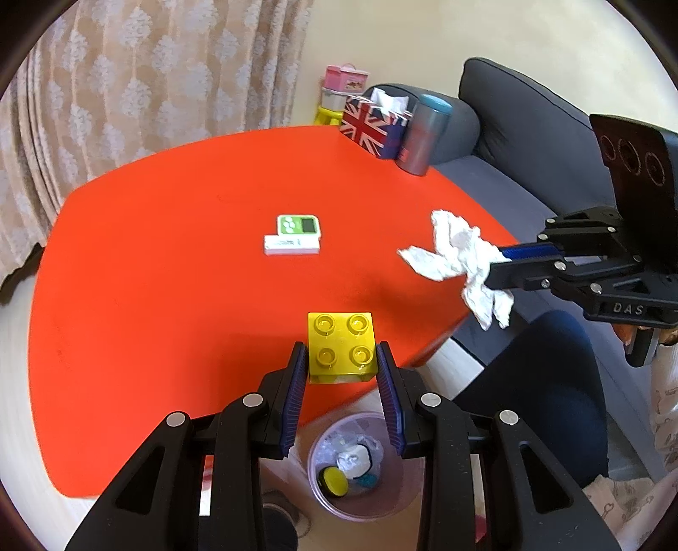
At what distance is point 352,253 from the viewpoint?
0.287 meters

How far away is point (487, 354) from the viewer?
72.8 cm

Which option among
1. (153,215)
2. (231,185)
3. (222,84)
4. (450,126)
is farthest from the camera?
(222,84)

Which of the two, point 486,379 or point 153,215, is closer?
point 153,215

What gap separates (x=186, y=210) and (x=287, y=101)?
119.9cm

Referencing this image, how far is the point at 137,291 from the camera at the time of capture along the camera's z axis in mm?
199

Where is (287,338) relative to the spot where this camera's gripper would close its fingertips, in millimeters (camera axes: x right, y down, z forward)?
(-45, 7, 79)

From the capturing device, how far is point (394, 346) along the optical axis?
0.737ft

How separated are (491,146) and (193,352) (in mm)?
1106

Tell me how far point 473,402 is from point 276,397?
1.522 ft

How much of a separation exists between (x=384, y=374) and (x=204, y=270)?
0.692ft

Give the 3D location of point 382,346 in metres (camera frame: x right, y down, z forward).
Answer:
(0.018, 0.027, 0.115)

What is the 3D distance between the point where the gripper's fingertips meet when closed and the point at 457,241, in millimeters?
92

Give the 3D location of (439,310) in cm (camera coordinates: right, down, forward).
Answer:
(10.2, 2.4, 26.1)

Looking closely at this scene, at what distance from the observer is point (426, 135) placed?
0.396 m

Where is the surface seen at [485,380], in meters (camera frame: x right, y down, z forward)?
(0.261, 0.170, 0.400)

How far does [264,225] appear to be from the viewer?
28.9 centimetres

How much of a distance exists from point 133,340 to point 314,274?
188mm

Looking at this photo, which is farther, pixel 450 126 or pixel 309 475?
pixel 450 126

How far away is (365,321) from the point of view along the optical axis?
124 millimetres

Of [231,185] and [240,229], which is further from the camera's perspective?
[231,185]

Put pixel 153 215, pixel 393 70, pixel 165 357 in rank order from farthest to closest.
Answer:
pixel 393 70 → pixel 153 215 → pixel 165 357

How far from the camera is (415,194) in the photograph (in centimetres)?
40.6

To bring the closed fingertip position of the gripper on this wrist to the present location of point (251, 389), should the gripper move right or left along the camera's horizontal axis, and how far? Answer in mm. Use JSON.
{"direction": "left", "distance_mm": 68}

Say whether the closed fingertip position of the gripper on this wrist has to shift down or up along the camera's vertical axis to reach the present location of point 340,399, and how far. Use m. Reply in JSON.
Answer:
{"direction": "down", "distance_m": 0.051}

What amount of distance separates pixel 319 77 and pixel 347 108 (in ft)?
3.530

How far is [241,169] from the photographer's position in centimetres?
35.9
